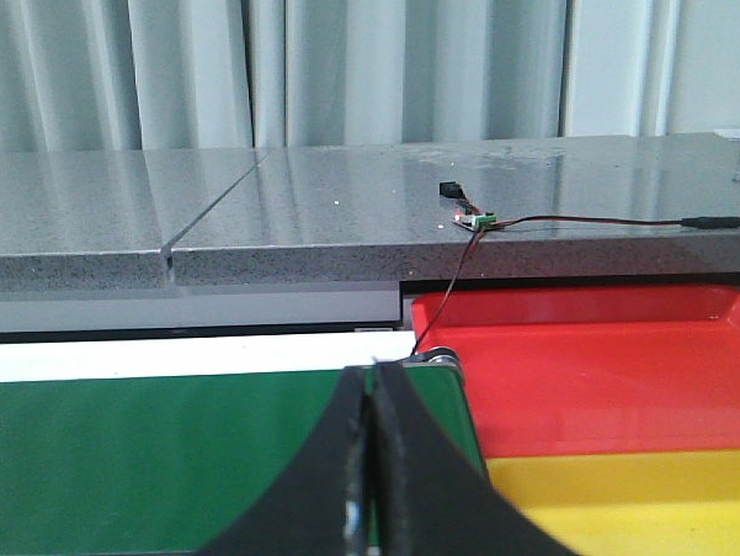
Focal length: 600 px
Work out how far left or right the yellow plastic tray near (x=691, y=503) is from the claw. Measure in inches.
Right by 7.5 inches.

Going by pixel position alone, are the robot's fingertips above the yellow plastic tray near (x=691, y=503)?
Yes.

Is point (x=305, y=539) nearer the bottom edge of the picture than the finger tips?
Yes.

